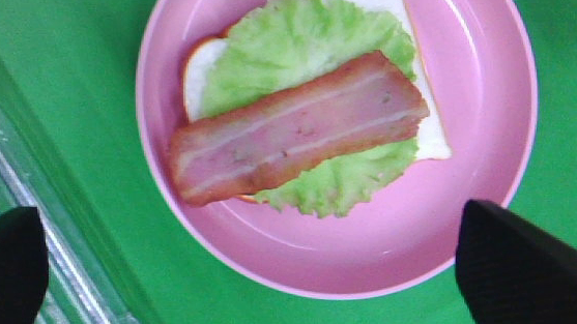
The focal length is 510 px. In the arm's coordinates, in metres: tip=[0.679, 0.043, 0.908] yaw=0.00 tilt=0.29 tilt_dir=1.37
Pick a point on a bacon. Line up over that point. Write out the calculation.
Bacon: pixel (246, 150)
Going straight down, the gripper lands at: (229, 145)
Error right in the image: about 0.009 m
Error up in the image: about -0.002 m
Image right, in the arm's axes = (cos(yaw), sin(yaw)) = (cos(0.00), sin(0.00)) = (1.000, 0.000)
Image up, in the arm's axes = (-sin(yaw), cos(yaw)) = (0.000, 1.000)
Move = error right * image right + error up * image up = 0.009 * (1.000, 0.000) + (-0.002) * (0.000, 1.000) = (0.009, -0.002) m
Goal = tip + move = (0.679, 0.043) + (0.009, -0.002) = (0.688, 0.041) m
Distance to move = sqrt(0.009^2 + (-0.002)^2) = 0.009 m
Lined up before moving (within 0.02 m)? 0.009 < 0.02, so yes
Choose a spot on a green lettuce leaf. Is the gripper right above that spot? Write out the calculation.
Green lettuce leaf: pixel (308, 31)
Going straight down, the gripper lands at: (229, 145)
Error right in the image: about 0.040 m
Error up in the image: about 0.060 m
Image right, in the arm's axes = (cos(yaw), sin(yaw)) = (cos(0.00), sin(0.00)) = (1.000, 0.000)
Image up, in the arm's axes = (-sin(yaw), cos(yaw)) = (0.000, 1.000)
Move = error right * image right + error up * image up = 0.040 * (1.000, 0.000) + 0.060 * (0.000, 1.000) = (0.040, 0.060) m
Goal = tip + move = (0.679, 0.043) + (0.040, 0.060) = (0.719, 0.103) m
Distance to move = sqrt(0.040^2 + 0.060^2) = 0.072 m
Lined up (within 0.02 m)? 0.072 >= 0.02, so no
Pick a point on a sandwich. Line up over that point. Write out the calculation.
Sandwich: pixel (338, 52)
Going straight down, the gripper lands at: (229, 145)
Error right in the image: about 0.056 m
Error up in the image: about 0.049 m
Image right, in the arm's axes = (cos(yaw), sin(yaw)) = (cos(0.00), sin(0.00)) = (1.000, 0.000)
Image up, in the arm's axes = (-sin(yaw), cos(yaw)) = (0.000, 1.000)
Move = error right * image right + error up * image up = 0.056 * (1.000, 0.000) + 0.049 * (0.000, 1.000) = (0.056, 0.049) m
Goal = tip + move = (0.679, 0.043) + (0.056, 0.049) = (0.735, 0.092) m
Distance to move = sqrt(0.056^2 + 0.049^2) = 0.074 m
Lined up before moving (within 0.02 m)? 0.074 >= 0.02, so no
